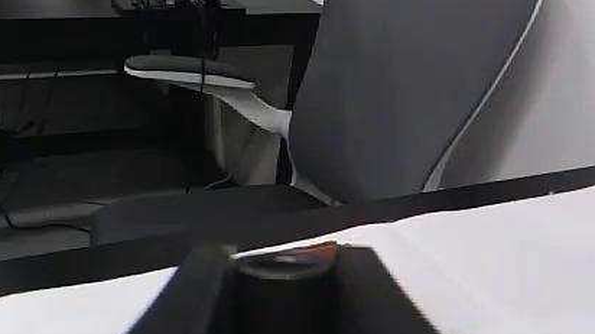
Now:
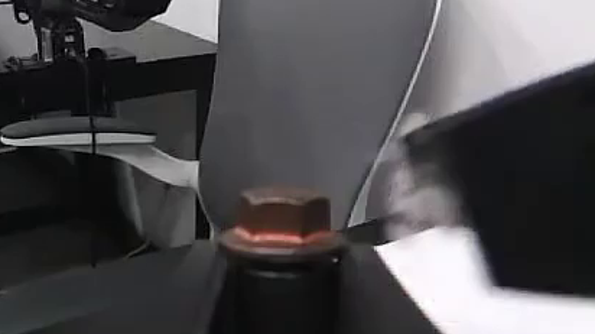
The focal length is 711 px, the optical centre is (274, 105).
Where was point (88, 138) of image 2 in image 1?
[198, 78]
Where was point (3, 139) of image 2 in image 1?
[127, 69]
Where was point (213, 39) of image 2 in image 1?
[318, 1]
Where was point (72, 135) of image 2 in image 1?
[186, 73]
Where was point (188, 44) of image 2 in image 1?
[294, 1]
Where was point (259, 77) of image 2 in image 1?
[358, 44]
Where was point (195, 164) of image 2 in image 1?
[287, 113]
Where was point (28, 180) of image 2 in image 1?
[125, 103]
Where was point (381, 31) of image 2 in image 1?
[481, 19]
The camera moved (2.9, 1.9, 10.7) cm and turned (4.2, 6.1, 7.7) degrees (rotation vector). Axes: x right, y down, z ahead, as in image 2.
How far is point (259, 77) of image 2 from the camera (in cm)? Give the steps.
Same point in image 1: (358, 44)
Lens distortion: small
Corrected for the turn = (358, 44) rotated by (-4.2, -6.1, -7.7) degrees = (277, 91)
Shift in x = 277 − 259 = 18 px
Pixels from centre = 277 − 274 = 3 px
Depth = (focal length × move right − pixels from centre × move ahead) / shift = (711 × 2.9 − 3 × 10.7) / 18 = (2061.9 − 32.1) / 18 = 2029.8 / 18 = 112.8 cm
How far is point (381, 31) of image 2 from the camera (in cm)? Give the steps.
Same point in image 1: (481, 19)
Lens distortion: small
Corrected for the turn = (481, 19) rotated by (-4.2, -6.1, -7.7) degrees = (391, 52)
Shift in y = 52 − 31 = 21 px
Pixels from centre = 52 − 105 = -53 px
Depth = (focal length × move down − pixels from centre × move ahead) / shift = (711 × 1.9 − (-53) × 10.7) / 21 = (1350.9 − (-567.1)) / 21 = 1918 / 21 = 91.3 cm
